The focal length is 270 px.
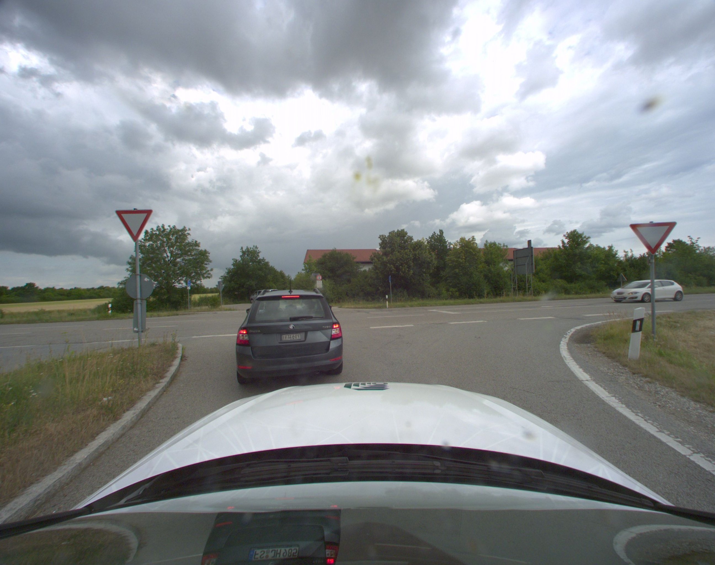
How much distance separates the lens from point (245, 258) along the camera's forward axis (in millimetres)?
43169

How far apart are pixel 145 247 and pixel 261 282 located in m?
20.8

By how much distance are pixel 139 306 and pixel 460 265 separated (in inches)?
1334

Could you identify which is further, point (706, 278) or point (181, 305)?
point (706, 278)

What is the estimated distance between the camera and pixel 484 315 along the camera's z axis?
1217 centimetres

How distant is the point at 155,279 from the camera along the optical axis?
24.0 meters

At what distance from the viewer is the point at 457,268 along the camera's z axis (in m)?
32.4

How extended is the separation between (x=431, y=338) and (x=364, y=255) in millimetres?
44574

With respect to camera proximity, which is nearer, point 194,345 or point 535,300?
point 194,345

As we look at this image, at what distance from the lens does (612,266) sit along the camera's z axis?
34741 millimetres

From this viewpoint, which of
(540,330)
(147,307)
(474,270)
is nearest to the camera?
(540,330)

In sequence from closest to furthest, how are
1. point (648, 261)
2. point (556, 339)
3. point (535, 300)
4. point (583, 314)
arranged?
point (556, 339), point (583, 314), point (535, 300), point (648, 261)

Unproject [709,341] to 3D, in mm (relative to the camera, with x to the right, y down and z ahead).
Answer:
(7813, 1353, 6021)

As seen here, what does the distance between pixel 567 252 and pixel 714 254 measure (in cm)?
2227

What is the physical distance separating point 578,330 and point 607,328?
1.25m

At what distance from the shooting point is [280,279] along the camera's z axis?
2747 inches

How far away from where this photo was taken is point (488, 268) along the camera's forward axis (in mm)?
32517

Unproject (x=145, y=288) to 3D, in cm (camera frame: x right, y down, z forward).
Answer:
(-2153, 80, 2655)

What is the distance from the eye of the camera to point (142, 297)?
25.7 meters

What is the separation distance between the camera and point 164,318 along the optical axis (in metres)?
18.4

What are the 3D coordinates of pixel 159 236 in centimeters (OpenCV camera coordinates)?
(-1971, -426, 2589)

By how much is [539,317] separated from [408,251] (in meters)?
18.8

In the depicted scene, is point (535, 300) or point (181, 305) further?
point (181, 305)
